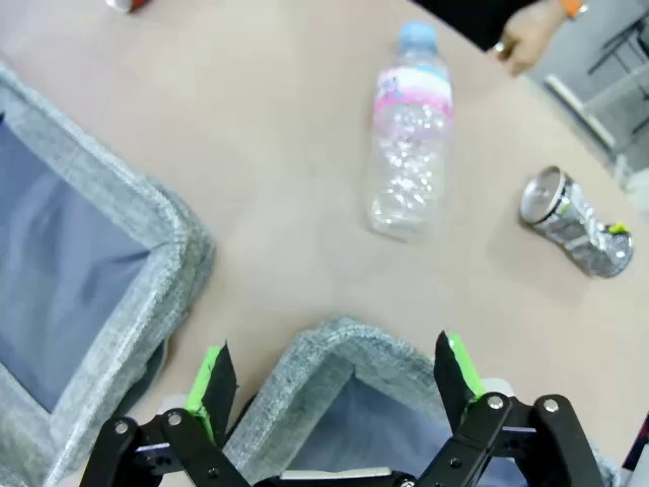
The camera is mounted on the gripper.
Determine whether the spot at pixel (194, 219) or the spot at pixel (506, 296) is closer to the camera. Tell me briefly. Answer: Going with the spot at pixel (194, 219).
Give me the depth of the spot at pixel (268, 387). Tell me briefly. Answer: Close to 20 centimetres.
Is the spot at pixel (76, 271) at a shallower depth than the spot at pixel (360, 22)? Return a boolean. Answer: True
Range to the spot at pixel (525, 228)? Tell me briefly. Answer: 28 centimetres.
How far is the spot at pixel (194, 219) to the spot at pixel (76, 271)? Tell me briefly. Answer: Just about 10 centimetres.
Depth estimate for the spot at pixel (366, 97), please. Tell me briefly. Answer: 27 centimetres.
